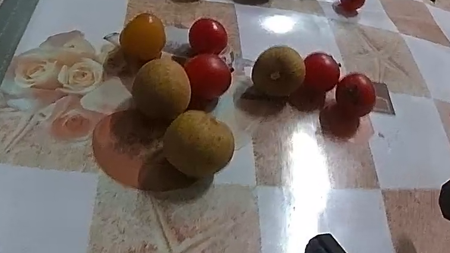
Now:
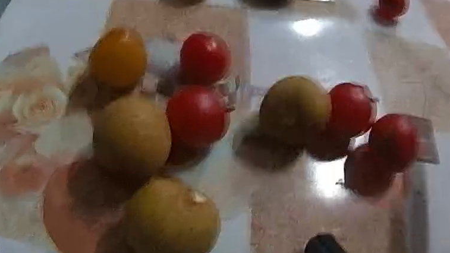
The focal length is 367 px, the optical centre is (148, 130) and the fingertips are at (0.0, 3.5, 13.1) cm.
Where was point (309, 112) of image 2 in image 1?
[290, 70]
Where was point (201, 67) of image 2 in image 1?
[208, 41]
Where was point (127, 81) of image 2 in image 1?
[151, 53]
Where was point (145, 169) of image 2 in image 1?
[174, 111]
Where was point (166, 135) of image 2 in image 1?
[187, 86]
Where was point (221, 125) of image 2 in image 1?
[227, 80]
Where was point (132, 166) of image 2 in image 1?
[164, 109]
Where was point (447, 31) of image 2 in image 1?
[401, 20]
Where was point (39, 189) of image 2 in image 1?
[88, 133]
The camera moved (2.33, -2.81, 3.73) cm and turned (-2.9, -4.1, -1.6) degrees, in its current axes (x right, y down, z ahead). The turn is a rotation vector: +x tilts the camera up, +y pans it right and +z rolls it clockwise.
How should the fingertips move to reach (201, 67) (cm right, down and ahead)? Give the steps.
Same point in image 1: (208, 41)
Lens distortion: small
With the camera's turn undone = (208, 41) rotated by (2.9, 4.1, 1.6) degrees = (239, 22)
Parallax in y = 22 - 67 = -45 px
Pixels from centre = 22 - 130 = -108 px
Depth = (focal length · move down - pixels from centre · move ahead) / parallax = (367 · (-2.81) - (-108) · 3.73) / (-45) = (-1031.27 - (-402.84)) / (-45) = -628.43 / (-45) = 14.0 cm
Right of the camera = (x - centre x) · depth / focal length = (201 - 148) · 14.0 / 367 = 2.0 cm
Down from the camera = (y - centre y) · depth / focal length = (67 - 130) · 14.0 / 367 = -2.4 cm
From the fingertips = (right, down, depth) - fingertips = (2.0, -2.4, 14.0) - (0.0, 3.5, 13.1) = (2.0, -5.9, 0.9) cm
Would closing now pinch that exact spot? no
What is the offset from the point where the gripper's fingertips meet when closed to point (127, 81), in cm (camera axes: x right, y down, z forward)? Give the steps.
Same point in image 1: (151, 53)
Lens distortion: small
With the camera's turn undone = (151, 53) rotated by (2.9, 4.1, 1.6) degrees = (180, 34)
Parallax in x = 180 - 127 = 53 px
Pixels from centre = 180 - 148 = 32 px
Depth = (focal length · move right - pixels from centre · move ahead) / parallax = (367 · 2.33 - 32 · 3.73) / 53 = (855.11 - 119.36) / 53 = 735.75 / 53 = 13.9 cm
Right of the camera = (x - centre x) · depth / focal length = (127 - 148) · 13.9 / 367 = -0.8 cm
Down from the camera = (y - centre y) · depth / focal length = (81 - 130) · 13.9 / 367 = -1.9 cm
From the fingertips = (right, down, depth) - fingertips = (-0.8, -1.9, 13.9) - (0.0, 3.5, 13.1) = (-0.8, -5.4, 0.8) cm
Would closing now pinch that exact spot? no
